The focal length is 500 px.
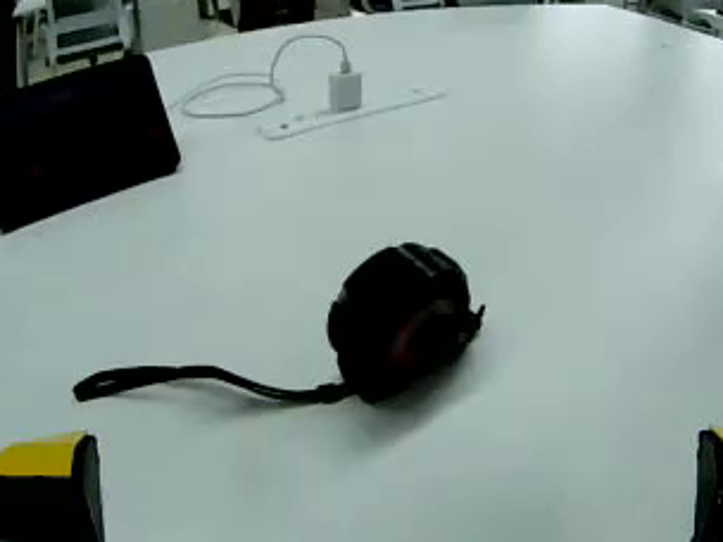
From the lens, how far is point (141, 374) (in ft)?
1.010

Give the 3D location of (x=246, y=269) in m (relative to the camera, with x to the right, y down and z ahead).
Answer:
(-0.095, 0.001, 0.408)

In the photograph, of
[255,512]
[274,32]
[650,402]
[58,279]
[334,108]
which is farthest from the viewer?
[274,32]

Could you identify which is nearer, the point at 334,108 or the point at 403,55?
the point at 334,108

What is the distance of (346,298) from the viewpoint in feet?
0.938

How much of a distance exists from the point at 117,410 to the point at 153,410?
2.6cm

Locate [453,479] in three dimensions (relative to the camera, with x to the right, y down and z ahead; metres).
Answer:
(0.048, 0.118, 0.264)

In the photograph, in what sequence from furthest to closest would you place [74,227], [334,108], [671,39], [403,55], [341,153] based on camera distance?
[671,39] → [403,55] → [334,108] → [341,153] → [74,227]

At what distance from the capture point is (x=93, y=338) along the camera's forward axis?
343 mm

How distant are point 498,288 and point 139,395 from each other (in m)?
0.275

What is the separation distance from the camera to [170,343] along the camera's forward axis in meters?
0.344

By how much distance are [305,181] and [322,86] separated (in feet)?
1.001

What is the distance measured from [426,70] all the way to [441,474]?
2.427 feet

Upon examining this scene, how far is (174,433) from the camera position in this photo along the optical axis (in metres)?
0.288

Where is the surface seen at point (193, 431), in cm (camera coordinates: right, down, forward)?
(-10.4, 10.0, 28.9)

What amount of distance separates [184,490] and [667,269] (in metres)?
0.412

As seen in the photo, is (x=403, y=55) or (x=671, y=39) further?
(x=671, y=39)

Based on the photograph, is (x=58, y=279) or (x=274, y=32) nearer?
(x=58, y=279)

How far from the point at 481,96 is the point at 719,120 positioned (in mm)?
448

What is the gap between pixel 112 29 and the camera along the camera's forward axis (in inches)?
97.91

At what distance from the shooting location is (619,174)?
0.532 metres

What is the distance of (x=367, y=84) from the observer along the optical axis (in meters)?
0.766

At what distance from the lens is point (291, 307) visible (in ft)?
1.227
